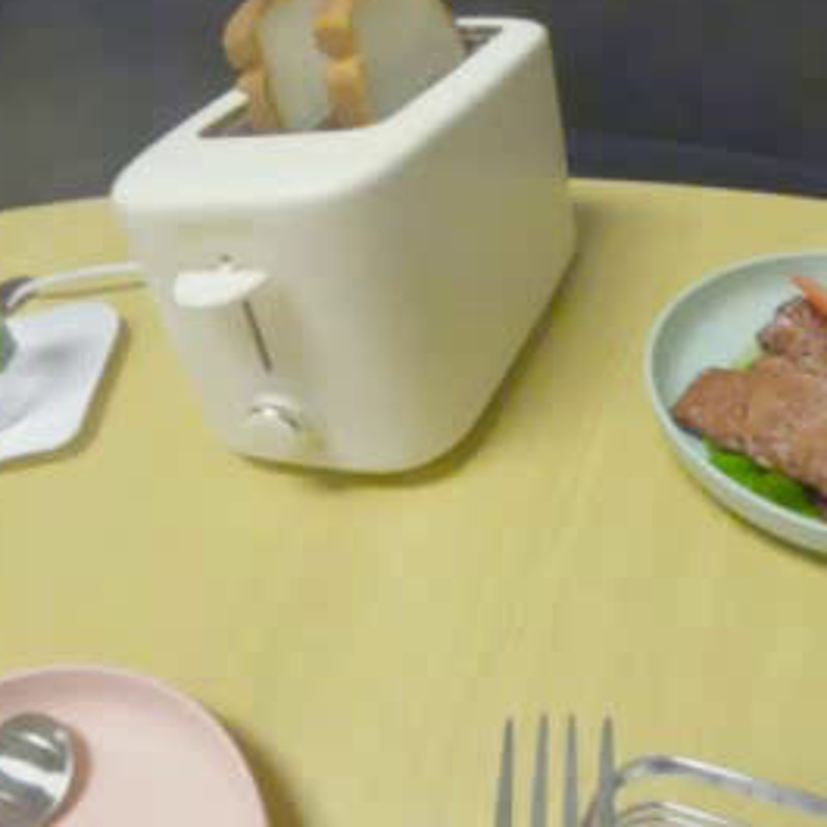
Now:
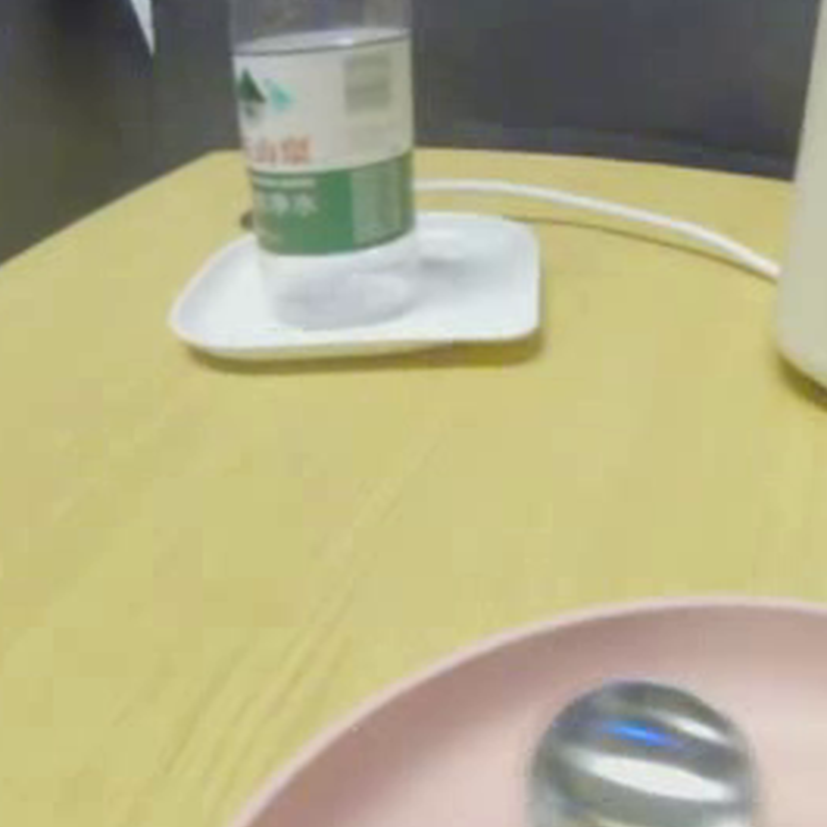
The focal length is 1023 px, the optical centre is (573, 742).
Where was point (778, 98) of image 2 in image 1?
hidden
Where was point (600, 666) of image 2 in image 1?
[7, 714]
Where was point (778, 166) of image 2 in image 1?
hidden
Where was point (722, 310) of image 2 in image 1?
hidden
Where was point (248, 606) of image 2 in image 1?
out of view
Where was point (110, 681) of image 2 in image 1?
out of view
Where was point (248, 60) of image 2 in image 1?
out of view
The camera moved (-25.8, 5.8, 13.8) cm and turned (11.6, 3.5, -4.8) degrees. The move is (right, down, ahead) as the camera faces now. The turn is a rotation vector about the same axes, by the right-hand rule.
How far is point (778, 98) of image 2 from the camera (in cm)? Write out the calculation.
Same point in image 1: hidden, so can't triangulate
Depth by eye ≈ 52.0 cm
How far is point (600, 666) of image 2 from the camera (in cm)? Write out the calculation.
Same point in image 1: (7, 714)
Lens distortion: too large to triangulate
Depth by eye ≈ 21.4 cm
